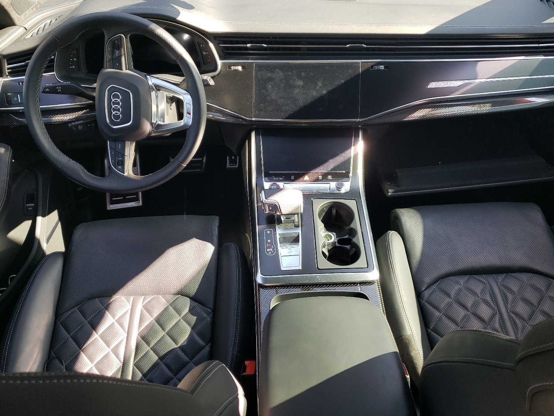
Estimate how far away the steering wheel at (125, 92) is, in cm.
98.2
